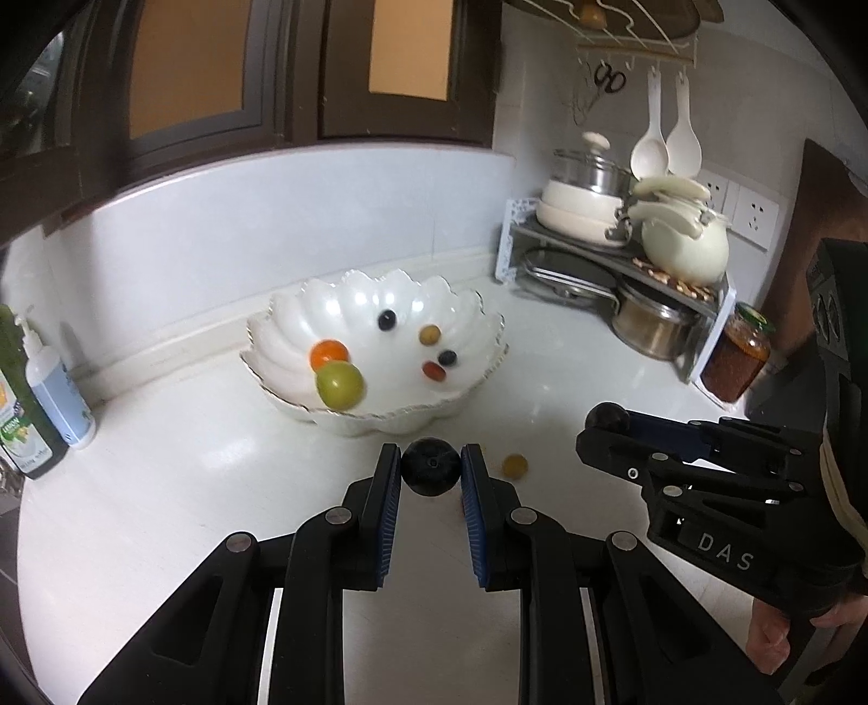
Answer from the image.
Prompt: If something struck the scalloped bowl at pixel x=281, y=320 on its left as seen in the photo, would the scalloped bowl at pixel x=281, y=320 move toward the middle or the edge of the frame?
Response: the middle

Prompt: Turn the image a quarter turn anticlockwise: which of the orange fruit at pixel x=328, y=352 or the dark round fruit at pixel x=431, y=473 is then nearer the left-hand edge?
Response: the orange fruit

Prompt: Reading the objects left to right like words in a sentence, does the orange fruit at pixel x=328, y=352 come before or after the yellow fruit at pixel x=514, y=465?
Response: before

Prompt: Is `depth(the yellow fruit at pixel x=514, y=465) - depth(the dark round fruit at pixel x=431, y=473)` positive or negative?
Response: positive

